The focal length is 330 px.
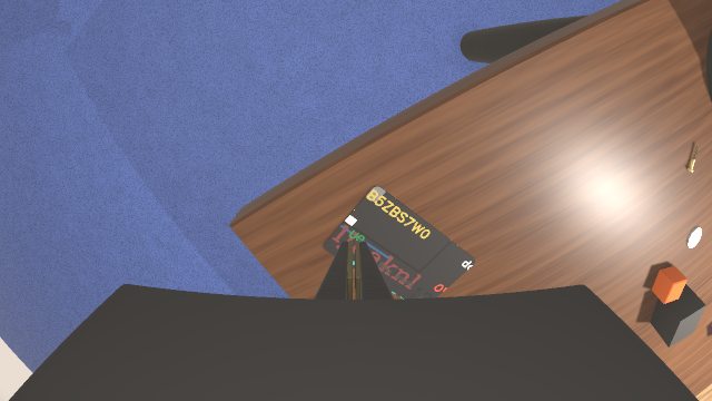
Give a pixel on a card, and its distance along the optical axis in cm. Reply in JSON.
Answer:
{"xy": [403, 246], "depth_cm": 20.4}

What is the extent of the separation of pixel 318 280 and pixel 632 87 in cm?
24.5

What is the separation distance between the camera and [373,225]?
19.9cm

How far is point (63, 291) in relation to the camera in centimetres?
135.1

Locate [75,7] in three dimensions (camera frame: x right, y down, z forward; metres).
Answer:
(-1.017, -0.699, 0.762)

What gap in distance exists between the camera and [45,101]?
2.982ft

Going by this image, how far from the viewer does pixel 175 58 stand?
2.836ft

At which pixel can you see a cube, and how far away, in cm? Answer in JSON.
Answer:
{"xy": [669, 284], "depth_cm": 19.5}

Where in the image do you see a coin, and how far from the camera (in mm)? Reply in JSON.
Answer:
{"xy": [694, 237], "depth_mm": 194}

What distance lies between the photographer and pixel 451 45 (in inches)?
32.84

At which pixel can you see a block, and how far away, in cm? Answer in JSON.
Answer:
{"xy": [678, 316], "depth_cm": 19.3}

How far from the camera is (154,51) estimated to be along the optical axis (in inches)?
33.57

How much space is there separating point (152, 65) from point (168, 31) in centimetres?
12.0

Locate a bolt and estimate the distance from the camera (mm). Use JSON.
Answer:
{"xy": [693, 159], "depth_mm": 164}

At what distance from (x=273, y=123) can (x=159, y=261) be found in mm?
771

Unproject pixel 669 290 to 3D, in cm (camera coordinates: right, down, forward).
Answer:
(27.4, 7.8, 19.5)

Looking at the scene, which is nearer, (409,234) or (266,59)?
(409,234)

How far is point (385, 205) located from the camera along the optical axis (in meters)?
0.19

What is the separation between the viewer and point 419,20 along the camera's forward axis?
0.81 metres

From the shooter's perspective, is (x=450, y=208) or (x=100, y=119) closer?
(x=450, y=208)

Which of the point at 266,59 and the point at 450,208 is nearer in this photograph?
the point at 450,208

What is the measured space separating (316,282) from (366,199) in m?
0.07
